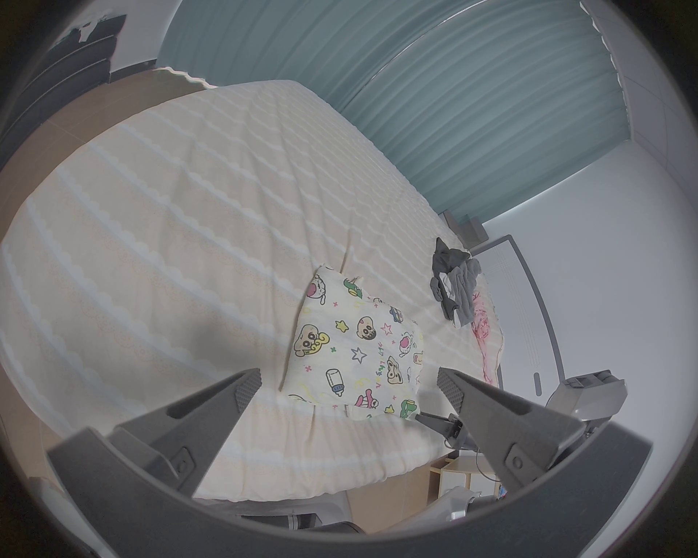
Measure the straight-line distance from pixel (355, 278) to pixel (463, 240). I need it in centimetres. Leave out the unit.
177.2
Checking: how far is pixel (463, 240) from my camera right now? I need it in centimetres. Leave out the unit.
169.4
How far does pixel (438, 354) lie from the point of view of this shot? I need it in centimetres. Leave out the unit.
52.6
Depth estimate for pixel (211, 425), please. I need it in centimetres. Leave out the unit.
5.1
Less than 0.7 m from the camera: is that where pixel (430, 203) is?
no
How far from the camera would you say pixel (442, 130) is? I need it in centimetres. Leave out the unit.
105.7
